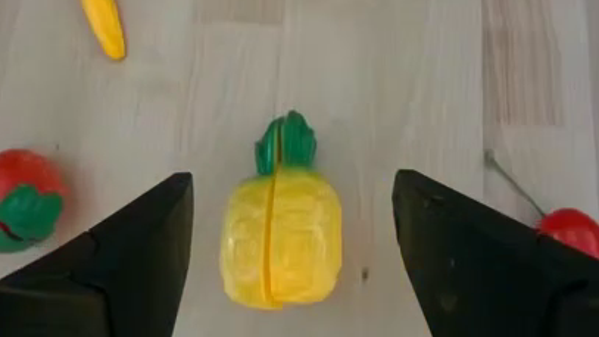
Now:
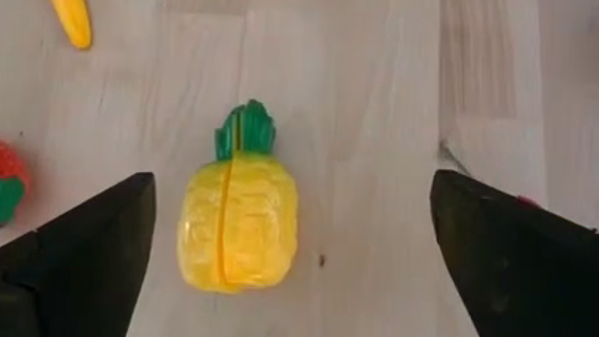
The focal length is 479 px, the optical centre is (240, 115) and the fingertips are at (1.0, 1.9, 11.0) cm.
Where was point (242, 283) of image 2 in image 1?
[288, 300]
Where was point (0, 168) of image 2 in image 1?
[39, 184]
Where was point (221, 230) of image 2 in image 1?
[267, 248]
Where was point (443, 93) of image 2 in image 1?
[487, 101]
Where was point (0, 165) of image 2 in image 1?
[39, 181]
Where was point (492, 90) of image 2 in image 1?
[538, 97]
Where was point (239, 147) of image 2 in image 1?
[280, 161]
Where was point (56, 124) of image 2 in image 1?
[92, 136]
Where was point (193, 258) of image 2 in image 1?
[238, 275]
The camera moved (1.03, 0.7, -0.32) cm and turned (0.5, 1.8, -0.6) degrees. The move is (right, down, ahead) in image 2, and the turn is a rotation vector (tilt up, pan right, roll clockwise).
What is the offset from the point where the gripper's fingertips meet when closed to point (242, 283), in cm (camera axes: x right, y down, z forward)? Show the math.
Same point in image 1: (288, 300)
Lens distortion: small
With the camera's turn undone = (288, 300) rotated by (-0.5, -1.8, 0.6) degrees = (271, 305)
Disparity in x = 271 − 242 = 29 px
Pixels from centre = 271 − 240 = 31 px
Depth = (focal length × move right − pixels from centre × move ahead) ÷ disparity = (479 × 1.03 − 31 × (-0.32)) ÷ 29 = (493.37 − (-9.92)) ÷ 29 = 503.29 ÷ 29 = 17.4 cm
Right of the camera = (x − centre x) × depth ÷ focal length = (242 − 240) × 17.4 ÷ 479 = 0.1 cm
Down from the camera = (y − centre y) × depth ÷ focal length = (283 − 115) × 17.4 ÷ 479 = 6.1 cm
From the fingertips = (right, down, depth) − fingertips = (0.1, 6.1, 17.4) − (1.0, 1.9, 11.0) = (-0.9, 4.2, 6.4) cm
Between the fingers? no
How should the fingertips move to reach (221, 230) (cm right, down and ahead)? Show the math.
Same point in image 1: (267, 248)
Lens distortion: small
With the camera's turn undone = (267, 248) rotated by (-0.5, -1.8, 0.6) degrees = (251, 253)
Disparity in x = 251 − 221 = 30 px
Pixels from centre = 251 − 240 = 11 px
Depth = (focal length × move right − pixels from centre × move ahead) ÷ disparity = (479 × 1.03 − 11 × (-0.32)) ÷ 30 = (493.37 − (-3.52)) ÷ 30 = 496.89 ÷ 30 = 16.6 cm
Right of the camera = (x − centre x) × depth ÷ focal length = (221 − 240) × 16.6 ÷ 479 = -0.7 cm
Down from the camera = (y − centre y) × depth ÷ focal length = (230 − 115) × 16.6 ÷ 479 = 4.0 cm
From the fingertips = (right, down, depth) − fingertips = (-0.7, 4.0, 16.6) − (1.0, 1.9, 11.0) = (-1.7, 2.1, 5.6) cm
Between the fingers? no
